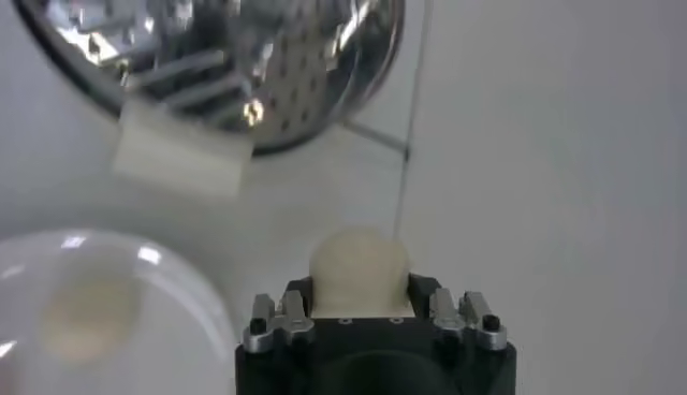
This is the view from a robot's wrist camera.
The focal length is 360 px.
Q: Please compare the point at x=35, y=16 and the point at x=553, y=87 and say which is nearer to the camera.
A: The point at x=35, y=16.
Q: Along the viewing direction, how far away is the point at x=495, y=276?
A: 66.1 cm.
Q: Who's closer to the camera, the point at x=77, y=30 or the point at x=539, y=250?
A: The point at x=77, y=30.
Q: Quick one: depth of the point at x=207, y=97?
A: 29.9 cm.
